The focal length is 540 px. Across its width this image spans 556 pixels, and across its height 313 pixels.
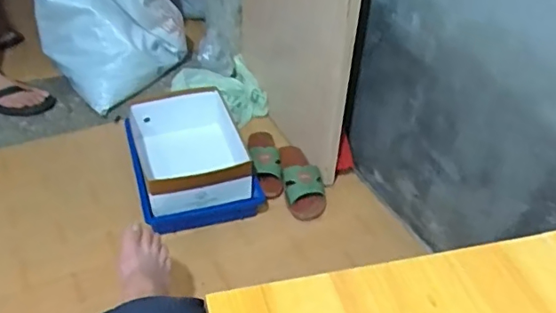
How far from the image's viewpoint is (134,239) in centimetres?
81.0

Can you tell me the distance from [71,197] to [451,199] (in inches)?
30.11

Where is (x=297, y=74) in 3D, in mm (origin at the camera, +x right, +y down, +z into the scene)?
(47, -203, 1344)

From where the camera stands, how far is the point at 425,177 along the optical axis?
1.073 meters

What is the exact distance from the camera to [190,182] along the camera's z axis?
111.2cm

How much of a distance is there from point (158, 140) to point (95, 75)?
0.925 ft

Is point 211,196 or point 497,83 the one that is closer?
point 497,83

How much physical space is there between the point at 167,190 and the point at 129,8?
564 millimetres

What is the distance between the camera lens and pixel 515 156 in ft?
2.770

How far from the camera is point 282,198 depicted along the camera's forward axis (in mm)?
1179

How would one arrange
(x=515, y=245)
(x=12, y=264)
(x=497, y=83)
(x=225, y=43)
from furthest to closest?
(x=225, y=43)
(x=12, y=264)
(x=497, y=83)
(x=515, y=245)

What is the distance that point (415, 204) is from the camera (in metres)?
1.129

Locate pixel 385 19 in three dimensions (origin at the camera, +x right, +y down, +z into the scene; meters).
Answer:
(0.206, -0.263, 1.043)

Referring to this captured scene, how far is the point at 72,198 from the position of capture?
1.132 m

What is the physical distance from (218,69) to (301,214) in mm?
548

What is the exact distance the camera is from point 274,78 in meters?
1.396

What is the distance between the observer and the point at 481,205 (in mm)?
961

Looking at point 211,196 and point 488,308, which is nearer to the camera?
point 488,308

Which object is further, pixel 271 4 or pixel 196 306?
pixel 271 4

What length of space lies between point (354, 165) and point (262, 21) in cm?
44.8

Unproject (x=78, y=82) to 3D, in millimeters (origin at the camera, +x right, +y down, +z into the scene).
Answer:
(-506, -188, 1382)

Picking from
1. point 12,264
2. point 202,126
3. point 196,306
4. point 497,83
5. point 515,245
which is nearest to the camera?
point 196,306

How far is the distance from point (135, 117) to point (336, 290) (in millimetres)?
930
